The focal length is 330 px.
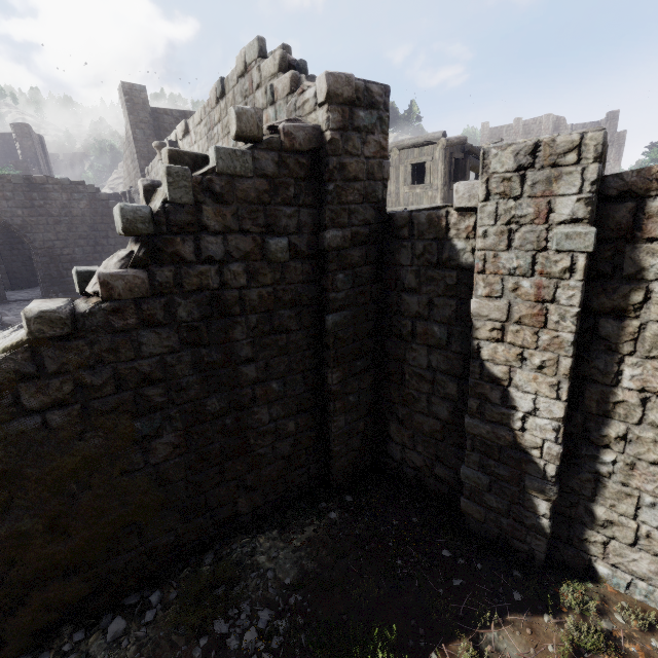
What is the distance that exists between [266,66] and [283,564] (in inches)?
360

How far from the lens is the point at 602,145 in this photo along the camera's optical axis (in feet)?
12.0

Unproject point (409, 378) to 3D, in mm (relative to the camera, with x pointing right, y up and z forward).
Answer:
(1595, -985, 6500)

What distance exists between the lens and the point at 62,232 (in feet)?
61.3

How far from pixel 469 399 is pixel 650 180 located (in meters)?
3.55

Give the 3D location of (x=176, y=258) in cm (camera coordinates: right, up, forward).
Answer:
(-210, 97, 452)

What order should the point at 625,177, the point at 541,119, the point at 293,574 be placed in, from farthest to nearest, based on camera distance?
the point at 541,119
the point at 293,574
the point at 625,177

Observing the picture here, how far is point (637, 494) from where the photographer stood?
179 inches

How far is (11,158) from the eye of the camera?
124 feet

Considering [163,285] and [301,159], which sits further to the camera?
[301,159]

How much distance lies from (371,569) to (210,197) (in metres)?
6.28

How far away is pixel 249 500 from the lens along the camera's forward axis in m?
6.08

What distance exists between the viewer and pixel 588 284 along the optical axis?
4.32 m

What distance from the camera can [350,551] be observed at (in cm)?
570

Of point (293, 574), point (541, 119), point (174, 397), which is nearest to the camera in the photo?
point (174, 397)

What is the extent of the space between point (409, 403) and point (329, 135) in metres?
5.03

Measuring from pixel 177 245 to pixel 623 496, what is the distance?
7.16m

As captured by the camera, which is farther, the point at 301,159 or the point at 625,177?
the point at 301,159

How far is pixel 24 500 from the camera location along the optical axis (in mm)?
4070

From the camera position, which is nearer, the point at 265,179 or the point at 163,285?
the point at 163,285

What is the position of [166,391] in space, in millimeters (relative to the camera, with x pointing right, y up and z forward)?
(-2386, -911, 4816)

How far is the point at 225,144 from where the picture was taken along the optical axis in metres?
8.73

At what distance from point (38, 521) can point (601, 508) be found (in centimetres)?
775
